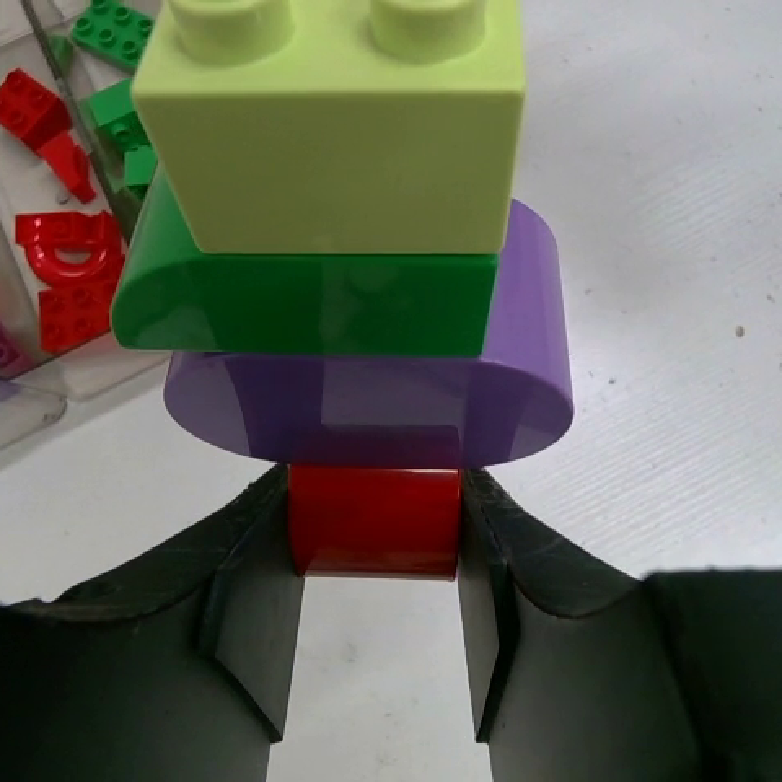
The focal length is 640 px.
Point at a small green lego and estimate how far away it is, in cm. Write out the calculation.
Pixel: (140, 162)
Opposite edges: (131, 189), (145, 147)
Apparent size = sqrt((145 - 131)^2 + (189 - 147)^2) = 44 px
Actual size: about 2.3 cm
Distance = focal length * actual size / apparent size = 640 * 2.3 / 44 = 33.5 cm
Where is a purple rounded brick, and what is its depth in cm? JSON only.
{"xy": [494, 408], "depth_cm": 9.5}
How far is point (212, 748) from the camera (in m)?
0.08
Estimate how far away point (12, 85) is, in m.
0.34
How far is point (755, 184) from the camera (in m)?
0.34
